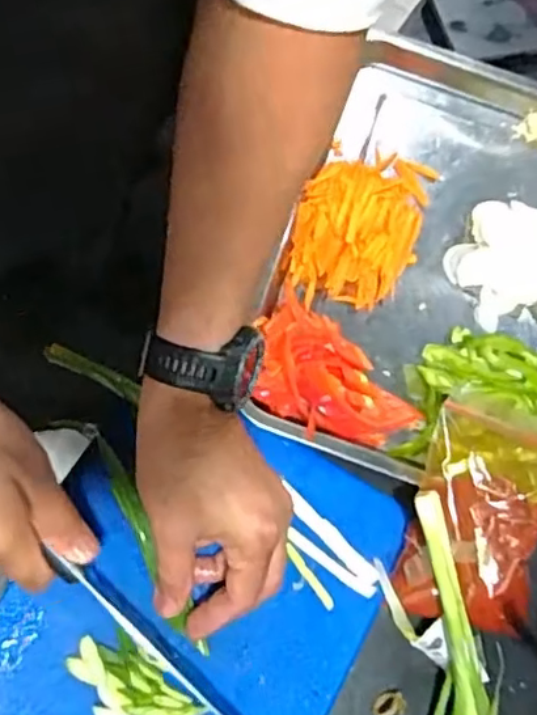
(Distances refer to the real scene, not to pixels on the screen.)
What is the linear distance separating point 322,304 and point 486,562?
0.202 metres

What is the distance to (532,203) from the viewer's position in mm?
578

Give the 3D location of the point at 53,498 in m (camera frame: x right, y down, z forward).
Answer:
(-0.115, 0.075, 0.386)

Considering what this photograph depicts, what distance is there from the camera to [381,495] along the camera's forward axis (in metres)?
0.480

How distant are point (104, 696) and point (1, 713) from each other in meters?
0.058

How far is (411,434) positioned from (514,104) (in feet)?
0.963

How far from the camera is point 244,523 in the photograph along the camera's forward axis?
0.382 meters

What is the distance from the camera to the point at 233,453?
391mm

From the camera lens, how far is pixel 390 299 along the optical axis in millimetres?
532

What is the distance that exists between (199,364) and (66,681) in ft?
0.667

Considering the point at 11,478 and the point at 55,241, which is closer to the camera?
the point at 11,478

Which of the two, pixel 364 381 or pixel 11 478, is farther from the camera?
pixel 364 381

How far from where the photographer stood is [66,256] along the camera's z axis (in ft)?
1.556

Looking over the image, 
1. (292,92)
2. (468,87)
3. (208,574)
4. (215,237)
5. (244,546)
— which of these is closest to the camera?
(292,92)

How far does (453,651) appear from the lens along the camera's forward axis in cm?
43.7

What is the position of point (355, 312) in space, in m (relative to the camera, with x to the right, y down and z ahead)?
(0.061, -0.033, 0.532)

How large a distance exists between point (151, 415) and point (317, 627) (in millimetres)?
173

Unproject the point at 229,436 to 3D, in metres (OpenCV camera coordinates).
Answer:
(-0.021, 0.042, 0.394)

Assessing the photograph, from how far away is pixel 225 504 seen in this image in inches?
15.12

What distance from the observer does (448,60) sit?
607mm

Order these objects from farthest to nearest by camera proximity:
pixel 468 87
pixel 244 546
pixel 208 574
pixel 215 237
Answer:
pixel 468 87
pixel 208 574
pixel 244 546
pixel 215 237

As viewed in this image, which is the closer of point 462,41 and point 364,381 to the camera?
point 364,381

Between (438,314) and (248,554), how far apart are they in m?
0.242
